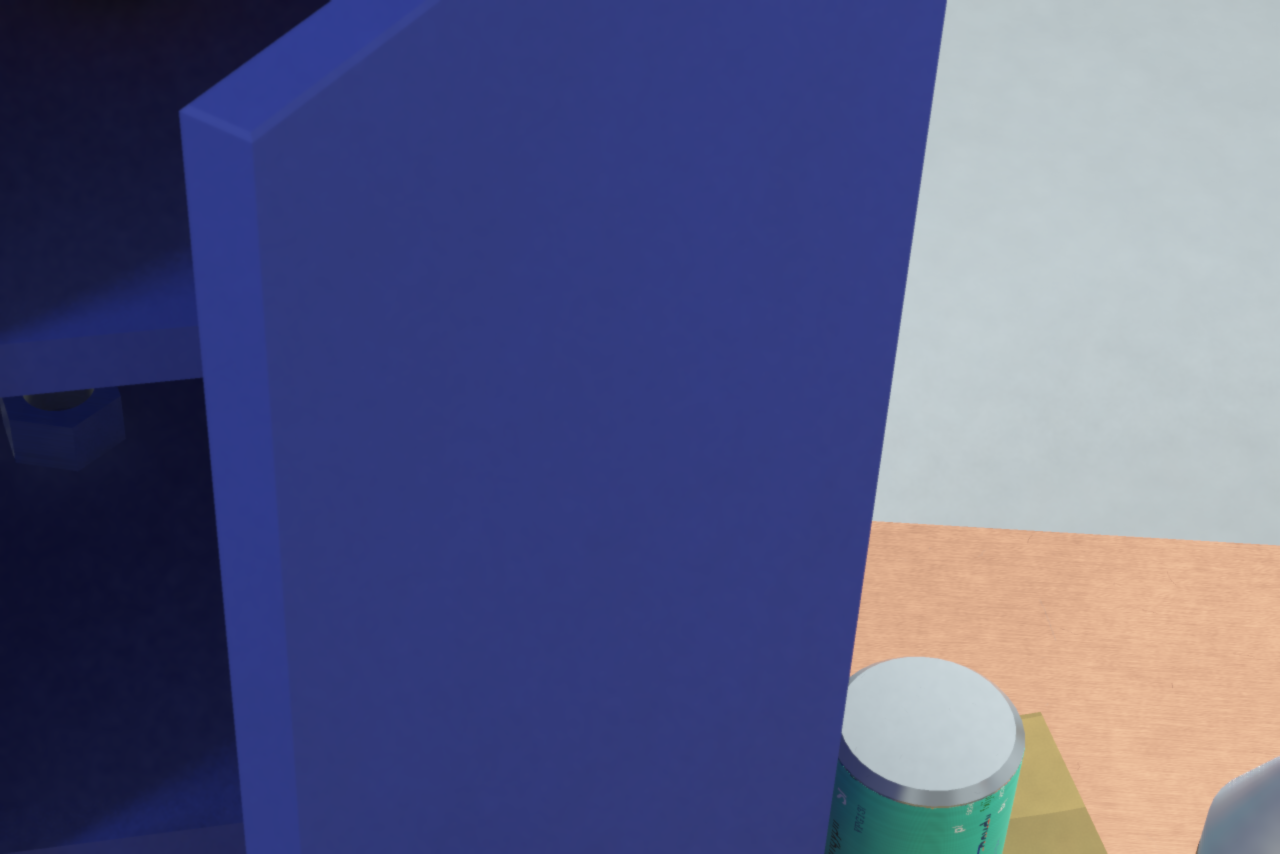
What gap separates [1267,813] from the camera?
2.941 feet

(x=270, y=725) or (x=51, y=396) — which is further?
(x=51, y=396)

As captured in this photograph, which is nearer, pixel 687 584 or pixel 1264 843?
pixel 687 584

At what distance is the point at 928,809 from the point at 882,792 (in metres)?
0.018

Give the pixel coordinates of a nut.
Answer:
[63,428]

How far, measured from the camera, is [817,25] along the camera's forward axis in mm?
560

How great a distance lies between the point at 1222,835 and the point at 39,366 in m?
0.464

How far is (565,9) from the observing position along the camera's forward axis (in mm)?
458

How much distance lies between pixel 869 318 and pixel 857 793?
0.333m

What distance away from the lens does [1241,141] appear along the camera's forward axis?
265.2 cm

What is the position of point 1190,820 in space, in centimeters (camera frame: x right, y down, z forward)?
(22.9, 16.3, 108.3)

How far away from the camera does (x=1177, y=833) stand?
1.078 m

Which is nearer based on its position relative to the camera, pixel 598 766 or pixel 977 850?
pixel 598 766

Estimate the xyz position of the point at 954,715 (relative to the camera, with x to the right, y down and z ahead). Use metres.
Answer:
(0.117, 0.108, 0.972)

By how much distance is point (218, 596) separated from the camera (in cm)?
85.9

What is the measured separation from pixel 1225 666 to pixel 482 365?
733mm

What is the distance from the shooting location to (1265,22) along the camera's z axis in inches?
110.99

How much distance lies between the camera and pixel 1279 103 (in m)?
2.706
